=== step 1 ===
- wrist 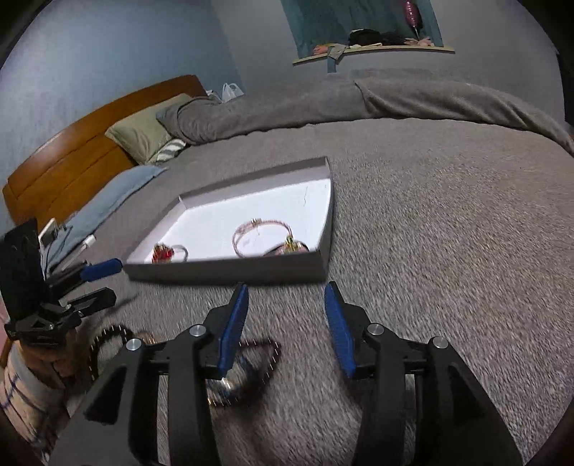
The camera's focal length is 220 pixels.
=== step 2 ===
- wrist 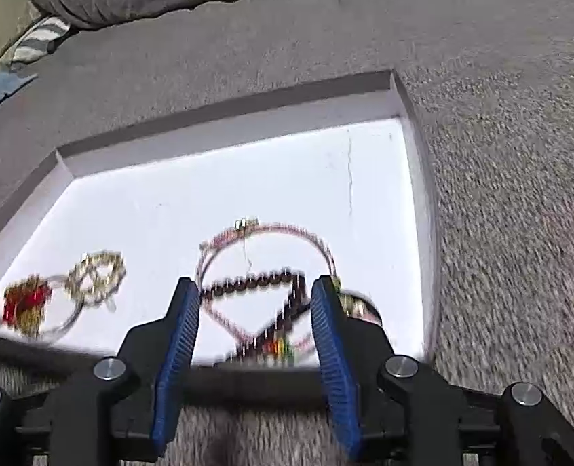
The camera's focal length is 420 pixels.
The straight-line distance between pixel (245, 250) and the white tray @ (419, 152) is 10.0 cm.
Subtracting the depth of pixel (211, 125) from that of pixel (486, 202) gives -9.5 cm.
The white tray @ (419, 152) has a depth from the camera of 19.3 cm.
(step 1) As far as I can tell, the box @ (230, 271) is 18.9 cm from the camera.
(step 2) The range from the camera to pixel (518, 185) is 19.0 cm.
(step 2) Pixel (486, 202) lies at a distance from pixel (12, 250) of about 32.3 cm.
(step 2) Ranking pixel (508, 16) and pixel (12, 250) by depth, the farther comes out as pixel (508, 16).
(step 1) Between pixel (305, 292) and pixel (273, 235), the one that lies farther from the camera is pixel (273, 235).
